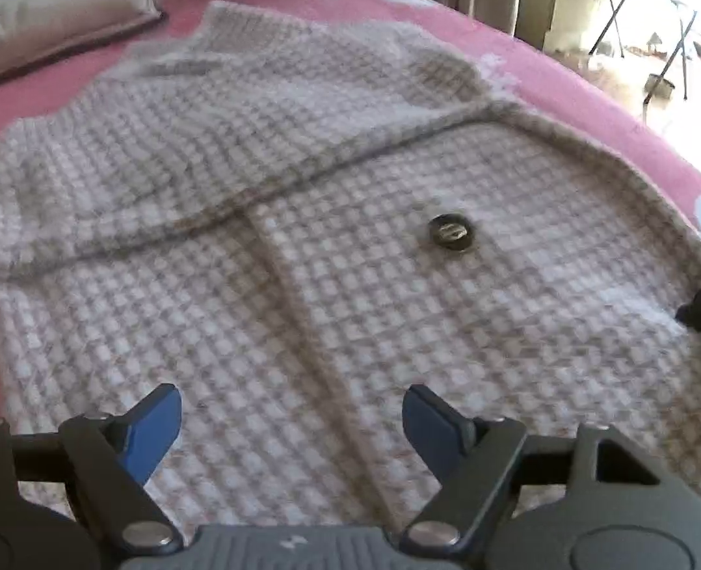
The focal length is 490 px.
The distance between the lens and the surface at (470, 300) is 0.242 m.
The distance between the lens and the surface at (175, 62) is 0.396 m.
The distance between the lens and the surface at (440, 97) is 0.372 m.
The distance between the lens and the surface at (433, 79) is 0.385 m.
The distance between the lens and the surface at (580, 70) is 1.643 m.
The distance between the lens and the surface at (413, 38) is 0.428 m.
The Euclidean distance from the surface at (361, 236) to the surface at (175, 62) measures 0.274 m.
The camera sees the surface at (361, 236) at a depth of 0.269 m.
